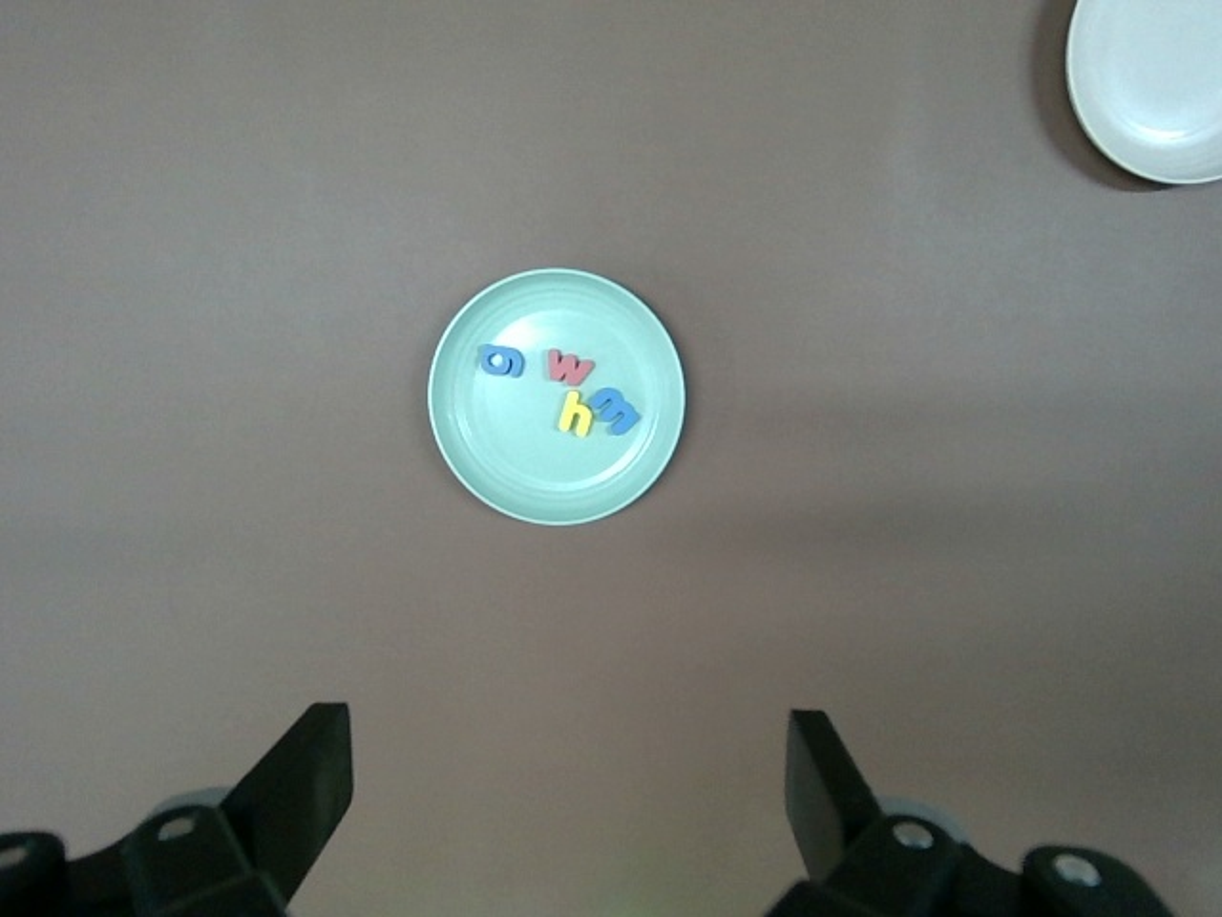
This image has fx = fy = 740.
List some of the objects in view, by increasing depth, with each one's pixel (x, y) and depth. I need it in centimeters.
white plate: [1144, 77]; 56.4 cm
blue plastic letter: [495, 360]; 58.6 cm
red letter w: [564, 367]; 59.0 cm
blue plastic letter: [611, 405]; 59.2 cm
mint green plate: [556, 396]; 59.7 cm

